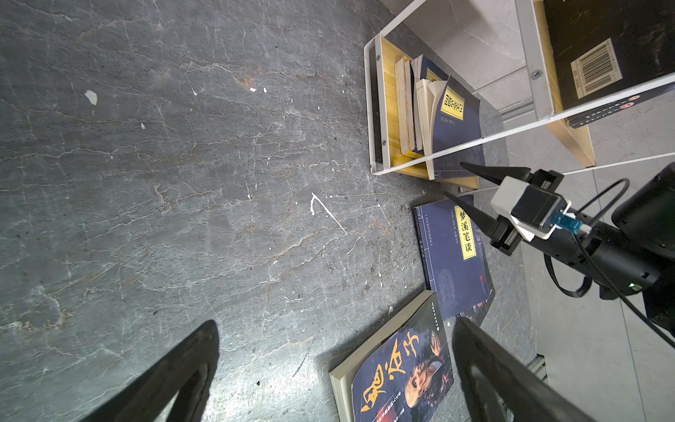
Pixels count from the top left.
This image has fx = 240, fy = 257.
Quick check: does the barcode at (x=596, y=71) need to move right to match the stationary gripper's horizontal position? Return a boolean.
False
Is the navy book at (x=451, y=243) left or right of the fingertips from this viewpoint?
right
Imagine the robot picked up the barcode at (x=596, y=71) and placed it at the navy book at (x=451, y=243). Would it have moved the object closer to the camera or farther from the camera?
farther
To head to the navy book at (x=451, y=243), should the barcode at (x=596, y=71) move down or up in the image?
down
